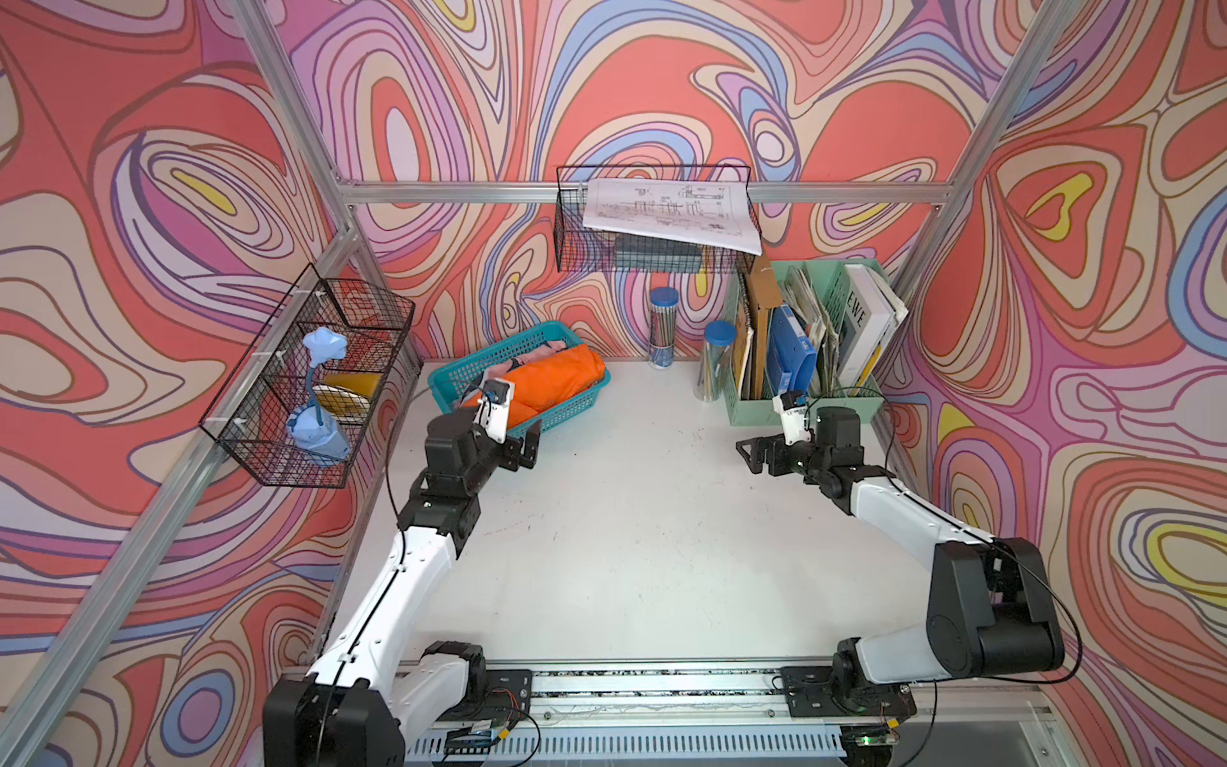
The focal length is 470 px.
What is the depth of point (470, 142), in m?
0.862
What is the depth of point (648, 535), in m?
0.928
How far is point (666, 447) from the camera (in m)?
1.056
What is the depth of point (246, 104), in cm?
71.1
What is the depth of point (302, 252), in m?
0.834
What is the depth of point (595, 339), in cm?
122.3
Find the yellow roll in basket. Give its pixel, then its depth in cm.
(344, 396), 71.6 cm
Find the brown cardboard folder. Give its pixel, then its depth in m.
(763, 283), 0.903 m
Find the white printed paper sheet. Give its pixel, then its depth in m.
(703, 213), 0.846 m
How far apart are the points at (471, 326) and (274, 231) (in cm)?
46.6
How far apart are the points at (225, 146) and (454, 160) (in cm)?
34.3
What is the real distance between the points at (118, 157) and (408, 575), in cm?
56.9
